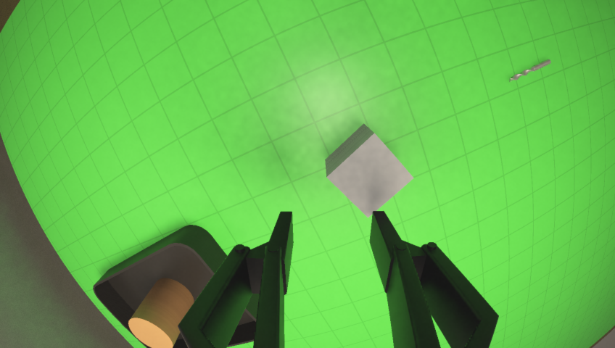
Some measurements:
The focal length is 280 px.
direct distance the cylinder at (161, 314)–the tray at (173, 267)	53 mm
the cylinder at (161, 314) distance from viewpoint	212 mm
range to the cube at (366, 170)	171 mm
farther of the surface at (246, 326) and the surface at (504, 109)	the surface at (246, 326)
